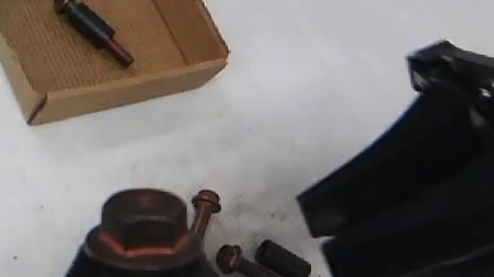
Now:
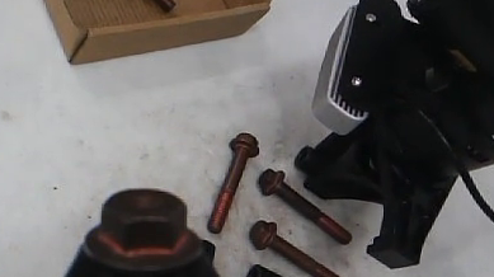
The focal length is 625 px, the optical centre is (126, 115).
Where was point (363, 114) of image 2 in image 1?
moved
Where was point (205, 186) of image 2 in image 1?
hidden
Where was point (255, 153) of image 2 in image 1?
[218, 209]
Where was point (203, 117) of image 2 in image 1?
[165, 174]
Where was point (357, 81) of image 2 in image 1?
moved
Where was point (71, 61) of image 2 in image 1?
[30, 122]
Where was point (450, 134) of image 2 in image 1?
moved
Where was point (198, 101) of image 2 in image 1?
[159, 157]
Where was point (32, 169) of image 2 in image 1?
out of view
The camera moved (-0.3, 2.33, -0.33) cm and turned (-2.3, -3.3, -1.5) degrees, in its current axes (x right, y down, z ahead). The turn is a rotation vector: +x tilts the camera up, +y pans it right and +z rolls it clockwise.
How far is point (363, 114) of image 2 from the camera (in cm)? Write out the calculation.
Same point in image 1: it moved, so can't triangulate
Estimated depth ~ 31.8 cm
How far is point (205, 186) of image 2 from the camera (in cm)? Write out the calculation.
Same point in image 1: hidden, so can't triangulate
Estimated depth ~ 41.7 cm
